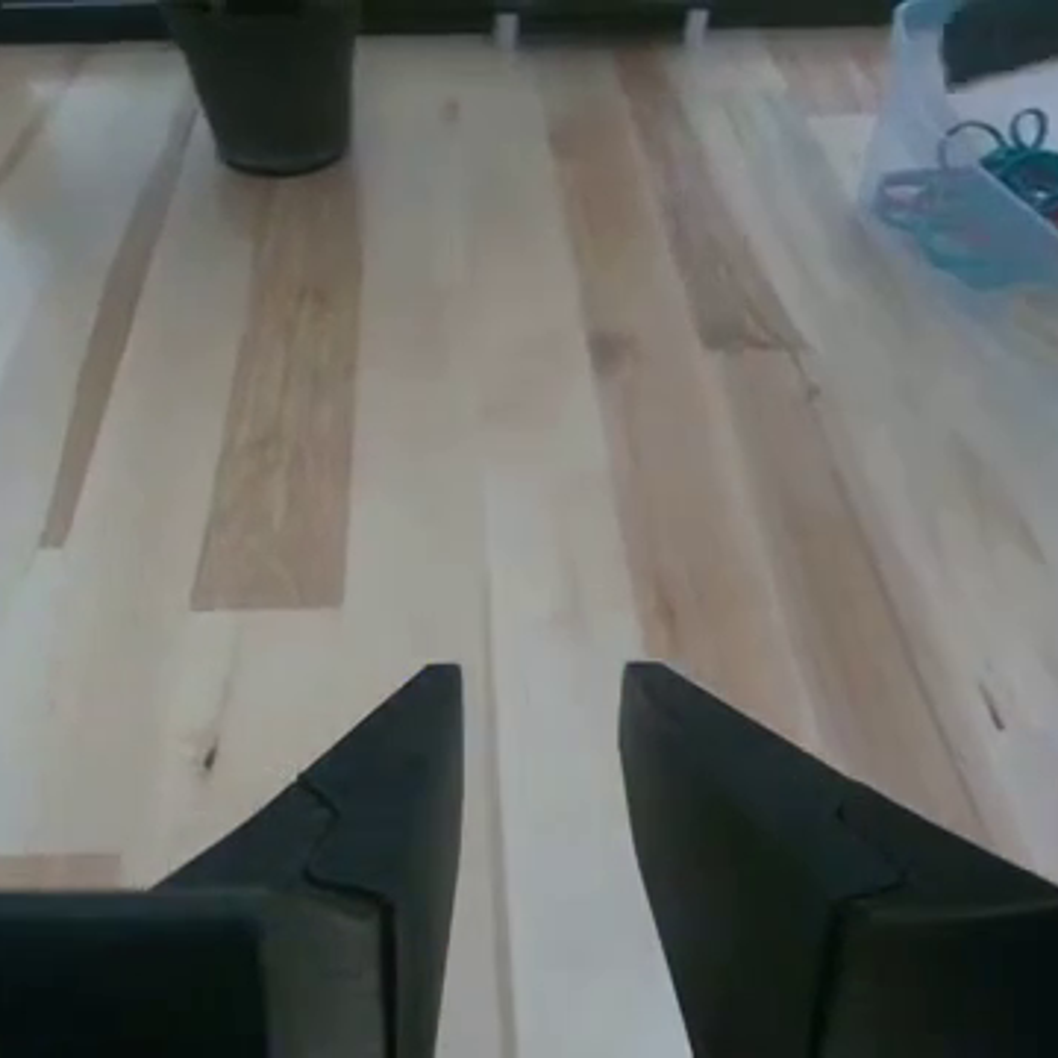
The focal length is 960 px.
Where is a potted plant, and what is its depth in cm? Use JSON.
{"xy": [263, 45], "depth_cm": 38.8}
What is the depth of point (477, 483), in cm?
31.8
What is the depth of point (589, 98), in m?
0.49
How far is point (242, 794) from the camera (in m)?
0.25
